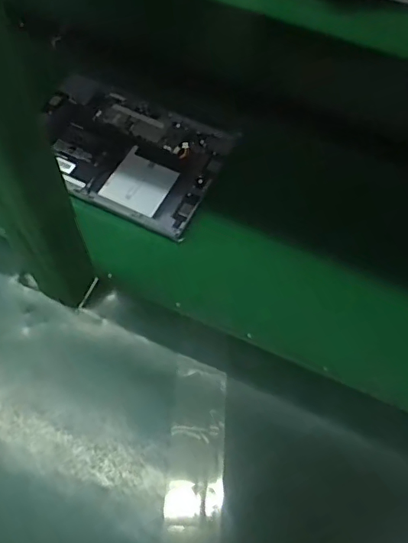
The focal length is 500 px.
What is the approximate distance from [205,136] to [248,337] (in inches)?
10.44

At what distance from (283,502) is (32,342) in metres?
0.289

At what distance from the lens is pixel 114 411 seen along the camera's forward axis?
0.504 metres

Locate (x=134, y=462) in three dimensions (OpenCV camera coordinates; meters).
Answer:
(-0.065, 0.181, 0.493)

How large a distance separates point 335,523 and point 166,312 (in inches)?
10.12

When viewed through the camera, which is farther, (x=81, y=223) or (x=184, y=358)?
(x=81, y=223)

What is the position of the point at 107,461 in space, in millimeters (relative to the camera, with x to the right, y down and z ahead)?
(-92, 180, 494)

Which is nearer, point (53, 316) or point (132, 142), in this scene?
point (53, 316)

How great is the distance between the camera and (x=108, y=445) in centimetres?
49.8

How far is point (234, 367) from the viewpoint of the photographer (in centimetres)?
51.9

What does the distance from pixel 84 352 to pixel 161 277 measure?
11.4cm

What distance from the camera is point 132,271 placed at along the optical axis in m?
0.556

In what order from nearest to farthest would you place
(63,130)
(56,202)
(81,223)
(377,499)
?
(56,202) < (377,499) < (81,223) < (63,130)

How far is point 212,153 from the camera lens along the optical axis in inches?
24.47

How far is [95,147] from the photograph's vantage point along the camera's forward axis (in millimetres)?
626

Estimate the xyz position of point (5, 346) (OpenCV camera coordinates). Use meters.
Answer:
(-0.199, 0.075, 0.515)

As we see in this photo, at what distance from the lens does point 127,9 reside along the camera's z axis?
888 mm

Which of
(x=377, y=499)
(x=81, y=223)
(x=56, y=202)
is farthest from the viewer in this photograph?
(x=81, y=223)

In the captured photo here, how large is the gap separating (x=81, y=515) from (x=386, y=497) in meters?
0.285

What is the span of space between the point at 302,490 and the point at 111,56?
0.813 metres

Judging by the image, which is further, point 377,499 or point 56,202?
point 377,499

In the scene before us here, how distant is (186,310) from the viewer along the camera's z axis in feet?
1.780

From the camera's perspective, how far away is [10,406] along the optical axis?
0.506 metres
